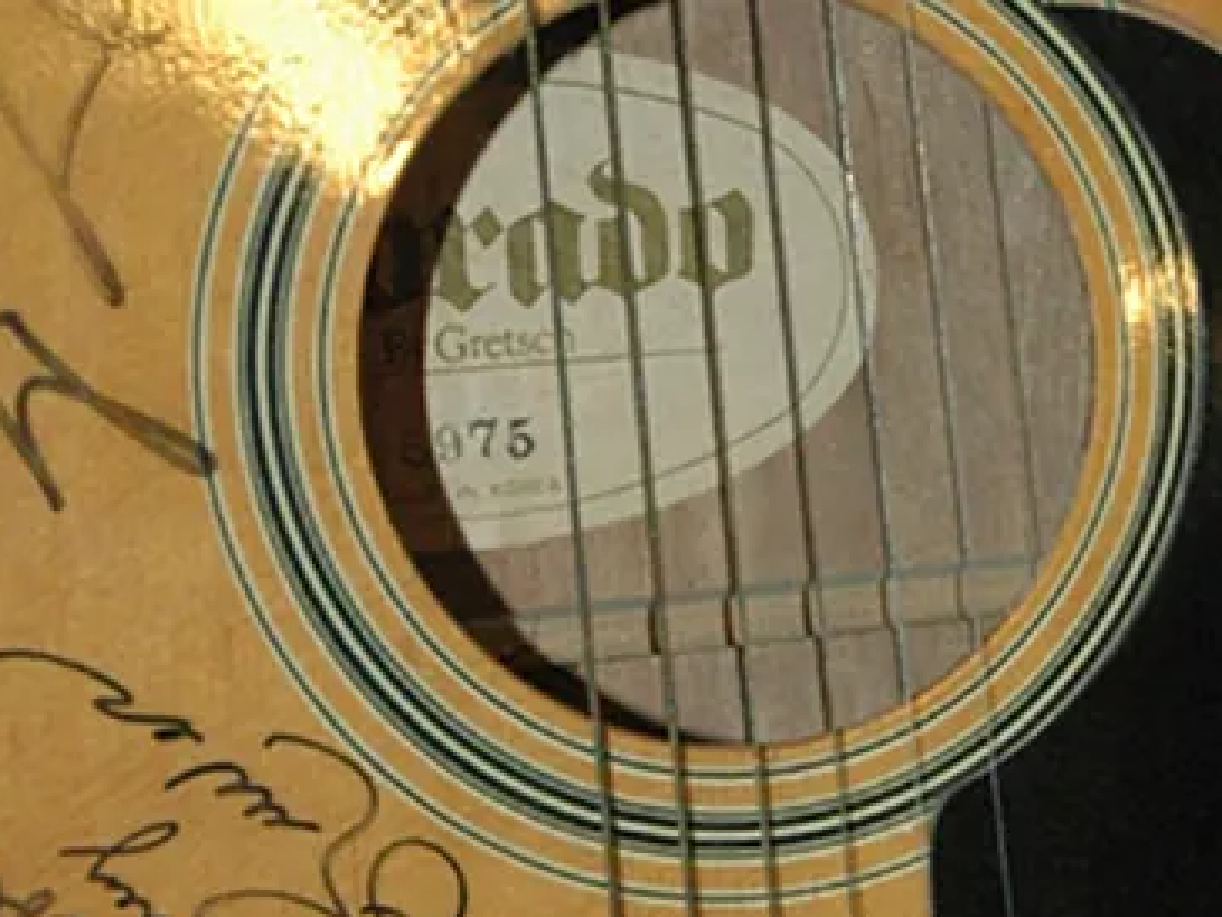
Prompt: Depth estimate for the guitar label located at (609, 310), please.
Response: 72.2 cm

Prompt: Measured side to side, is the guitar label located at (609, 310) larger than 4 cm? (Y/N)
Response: Y

